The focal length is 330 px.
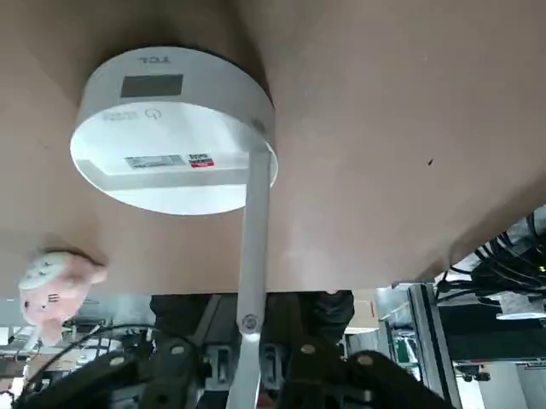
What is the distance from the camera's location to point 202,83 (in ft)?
0.517

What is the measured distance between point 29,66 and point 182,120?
91mm

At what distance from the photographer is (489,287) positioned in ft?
1.680

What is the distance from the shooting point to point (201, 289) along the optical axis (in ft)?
2.059

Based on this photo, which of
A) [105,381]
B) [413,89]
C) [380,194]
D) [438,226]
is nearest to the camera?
[105,381]

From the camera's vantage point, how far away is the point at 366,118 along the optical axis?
0.700 ft

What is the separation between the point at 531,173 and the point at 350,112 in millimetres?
188

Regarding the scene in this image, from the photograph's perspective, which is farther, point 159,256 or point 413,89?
point 159,256

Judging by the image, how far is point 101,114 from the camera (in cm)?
15.3

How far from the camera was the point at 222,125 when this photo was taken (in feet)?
0.538

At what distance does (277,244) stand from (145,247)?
16.7cm

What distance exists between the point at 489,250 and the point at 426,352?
24.1cm

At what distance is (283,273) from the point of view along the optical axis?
0.536 metres

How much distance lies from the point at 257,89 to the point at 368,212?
0.668 ft

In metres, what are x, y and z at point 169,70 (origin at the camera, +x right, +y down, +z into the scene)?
(-0.051, -0.066, 0.156)

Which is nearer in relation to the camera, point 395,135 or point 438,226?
point 395,135

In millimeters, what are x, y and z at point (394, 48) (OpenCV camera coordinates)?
(61, -82, 168)

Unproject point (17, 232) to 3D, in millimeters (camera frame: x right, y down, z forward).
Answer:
(-288, 27, 364)

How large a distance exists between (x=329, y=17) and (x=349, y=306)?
0.829 metres

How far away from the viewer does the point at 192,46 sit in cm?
16.4

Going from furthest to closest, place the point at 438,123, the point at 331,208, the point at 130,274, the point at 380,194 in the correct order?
1. the point at 130,274
2. the point at 331,208
3. the point at 380,194
4. the point at 438,123

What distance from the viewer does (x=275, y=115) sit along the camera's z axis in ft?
0.687

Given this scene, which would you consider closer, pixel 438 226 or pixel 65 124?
pixel 65 124
